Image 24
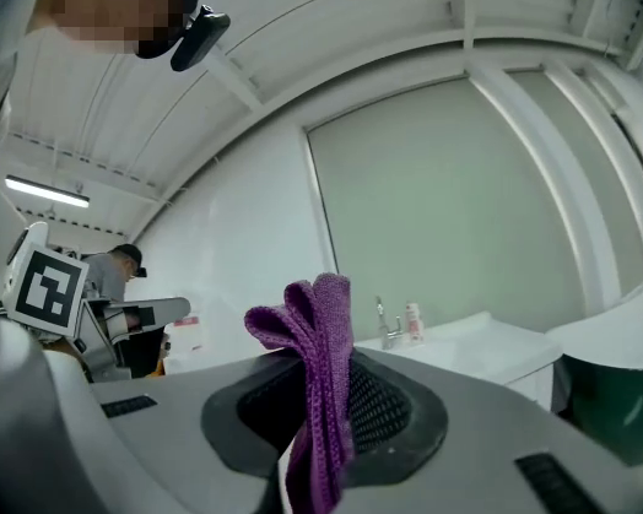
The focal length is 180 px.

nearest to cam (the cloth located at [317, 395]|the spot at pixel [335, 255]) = cloth located at [317, 395]
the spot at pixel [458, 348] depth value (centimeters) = 56.7
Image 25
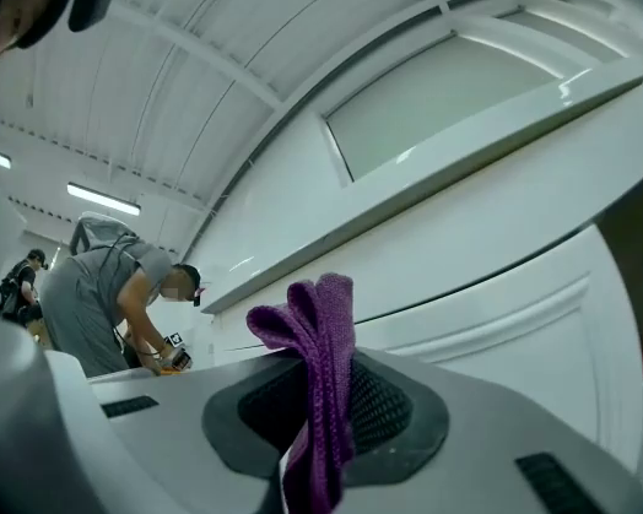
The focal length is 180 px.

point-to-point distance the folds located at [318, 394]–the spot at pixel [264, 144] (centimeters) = 245.2
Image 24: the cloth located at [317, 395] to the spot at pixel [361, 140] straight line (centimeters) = 158.8
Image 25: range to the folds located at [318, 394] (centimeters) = 7.8
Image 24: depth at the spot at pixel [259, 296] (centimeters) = 124.7
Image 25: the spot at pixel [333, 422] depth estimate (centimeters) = 7.4
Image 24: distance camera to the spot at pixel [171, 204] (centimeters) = 216.2
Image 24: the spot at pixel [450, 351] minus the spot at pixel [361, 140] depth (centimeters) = -72.5
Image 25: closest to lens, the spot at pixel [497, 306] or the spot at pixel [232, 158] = spot at pixel [497, 306]
